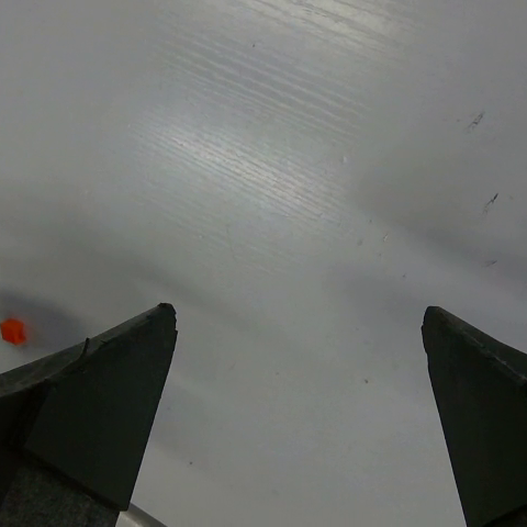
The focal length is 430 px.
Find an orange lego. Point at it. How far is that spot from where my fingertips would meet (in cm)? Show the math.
Where the fingertips would meet: at (297, 315), depth ≈ 14.9 cm
Orange lego: at (13, 329), depth ≈ 34.9 cm
Ahead = object depth - fingertip depth = 34.9 - 14.9 = 20.0 cm
Right of the fingertips ≈ -23.9 cm
Down from the fingertips ≈ 3.8 cm
Total distance = √(ahead² + right² + down²) = √(20.0² + (-23.9)² + 3.8²) = 31.4 cm
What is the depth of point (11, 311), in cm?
35.0
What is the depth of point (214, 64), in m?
0.218
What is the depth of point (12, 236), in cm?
31.8
